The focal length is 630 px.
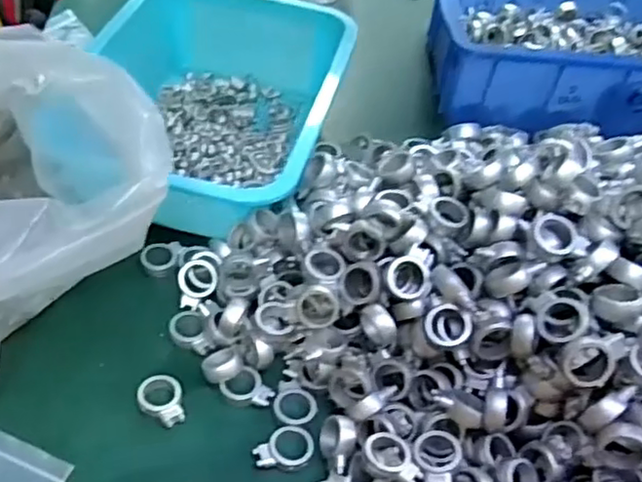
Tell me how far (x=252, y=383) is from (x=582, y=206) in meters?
0.221

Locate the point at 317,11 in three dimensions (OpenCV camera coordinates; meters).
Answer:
(-0.006, -0.195, 0.598)

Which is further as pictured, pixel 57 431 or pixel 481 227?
pixel 481 227

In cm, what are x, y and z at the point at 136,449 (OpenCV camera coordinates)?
(-10.7, 12.0, 34.4)

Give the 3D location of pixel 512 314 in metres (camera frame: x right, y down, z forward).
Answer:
(0.112, 0.045, 0.377)

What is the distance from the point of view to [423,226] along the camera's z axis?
0.399 metres

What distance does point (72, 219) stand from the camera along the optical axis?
300mm

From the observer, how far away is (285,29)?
1.996ft

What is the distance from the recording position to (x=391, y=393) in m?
0.365

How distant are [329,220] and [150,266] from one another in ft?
0.439

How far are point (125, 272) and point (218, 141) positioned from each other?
0.152 metres

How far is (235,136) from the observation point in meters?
0.553

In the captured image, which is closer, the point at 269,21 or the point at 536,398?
the point at 536,398

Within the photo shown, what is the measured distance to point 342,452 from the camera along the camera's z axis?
34.4 centimetres

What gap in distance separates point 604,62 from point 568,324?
0.293 m

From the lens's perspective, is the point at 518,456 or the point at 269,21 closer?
the point at 518,456

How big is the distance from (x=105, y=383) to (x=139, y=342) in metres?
0.037

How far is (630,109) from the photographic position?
1.998ft

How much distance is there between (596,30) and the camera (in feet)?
2.283

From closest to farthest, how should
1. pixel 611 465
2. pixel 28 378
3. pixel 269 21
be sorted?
pixel 611 465 → pixel 28 378 → pixel 269 21

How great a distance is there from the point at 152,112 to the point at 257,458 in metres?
0.194

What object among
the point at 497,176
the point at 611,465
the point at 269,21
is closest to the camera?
the point at 611,465

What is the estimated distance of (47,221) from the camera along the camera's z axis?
294 millimetres
